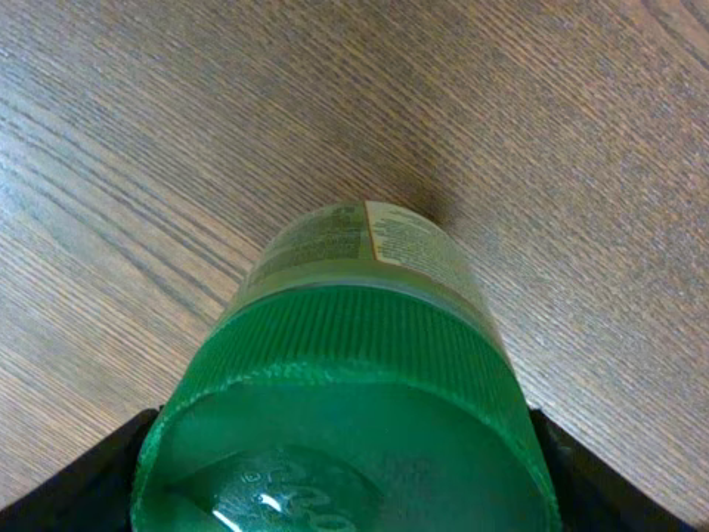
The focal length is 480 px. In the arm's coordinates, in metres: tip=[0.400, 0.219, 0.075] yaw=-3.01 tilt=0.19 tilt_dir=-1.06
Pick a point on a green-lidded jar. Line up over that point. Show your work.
Green-lidded jar: at (341, 426)
Where the gripper would land: (331, 440)
Error right in the picture ≈ 0.003 m
Error up in the picture ≈ 0.019 m
Picture right, in the arm's axes = (cos(yaw), sin(yaw)) = (cos(-3.01), sin(-3.01)) = (-0.991, -0.131)
Picture up, in the arm's axes = (-sin(yaw), cos(yaw)) = (0.131, -0.991)
Move = error right × picture right + error up × picture up = 0.003 × (-0.991, -0.131) + 0.019 × (0.131, -0.991) = (0.000, -0.019) m
New position = tip + move = (0.400, 0.219) + (0.000, -0.019) = (0.400, 0.200) m
Length of the move = √(0.000² + (-0.019)²) = 0.019 m
Lined up before the move (within 0.02 m)? 0.019 < 0.02, so yes
